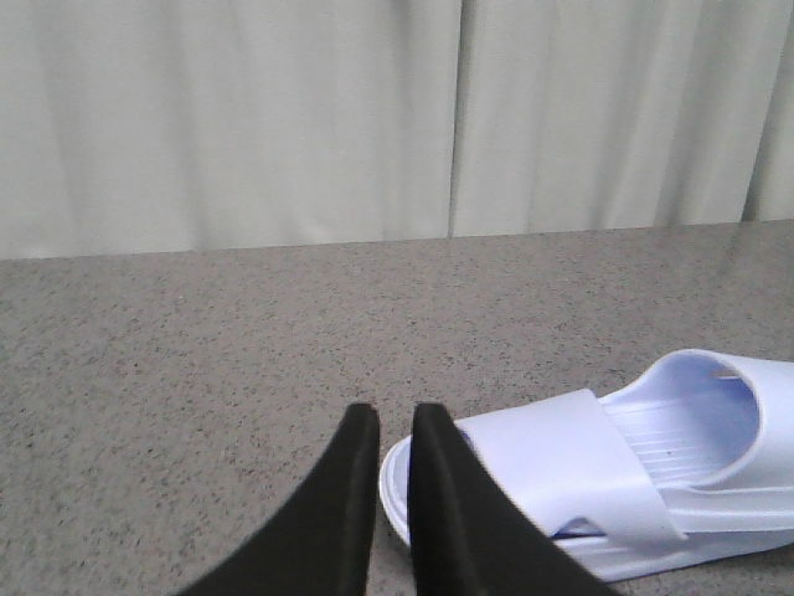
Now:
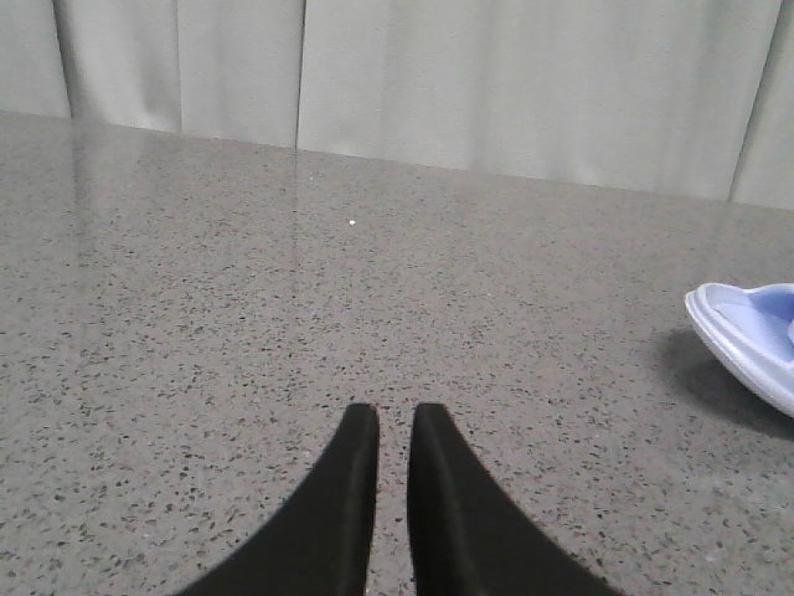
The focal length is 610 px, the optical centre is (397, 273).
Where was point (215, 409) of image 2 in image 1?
out of view
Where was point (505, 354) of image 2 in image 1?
hidden
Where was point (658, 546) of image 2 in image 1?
out of view
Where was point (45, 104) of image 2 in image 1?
out of view
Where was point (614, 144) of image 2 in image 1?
[337, 200]
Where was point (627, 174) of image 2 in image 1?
[355, 225]
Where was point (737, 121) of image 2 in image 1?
[442, 164]
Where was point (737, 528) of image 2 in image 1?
out of view
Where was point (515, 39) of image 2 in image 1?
[210, 112]
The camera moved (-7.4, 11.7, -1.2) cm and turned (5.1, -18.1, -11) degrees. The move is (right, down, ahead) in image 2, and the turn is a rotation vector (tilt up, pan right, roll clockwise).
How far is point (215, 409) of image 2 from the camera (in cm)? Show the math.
Same point in image 1: out of view, so can't triangulate
Estimated depth ≈ 24.4 cm
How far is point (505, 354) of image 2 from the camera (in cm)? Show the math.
Same point in image 1: hidden, so can't triangulate
Estimated depth ≈ 30.5 cm
